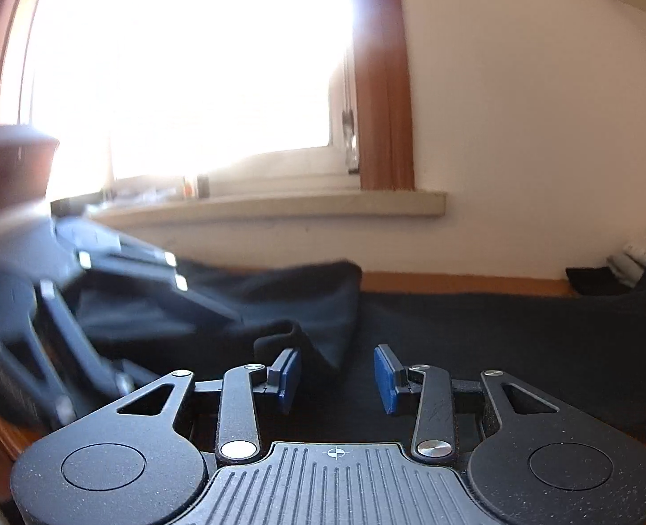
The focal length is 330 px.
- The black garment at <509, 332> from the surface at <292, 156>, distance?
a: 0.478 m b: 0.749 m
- a
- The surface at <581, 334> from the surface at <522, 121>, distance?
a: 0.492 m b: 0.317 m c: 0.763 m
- b
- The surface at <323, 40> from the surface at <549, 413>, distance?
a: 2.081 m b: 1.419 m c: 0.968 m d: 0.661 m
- d
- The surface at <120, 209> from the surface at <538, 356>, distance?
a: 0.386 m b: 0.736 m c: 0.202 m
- b
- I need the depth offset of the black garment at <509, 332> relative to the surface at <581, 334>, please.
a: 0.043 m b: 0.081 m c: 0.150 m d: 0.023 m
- a
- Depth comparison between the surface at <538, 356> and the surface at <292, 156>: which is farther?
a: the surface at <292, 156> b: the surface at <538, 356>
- a
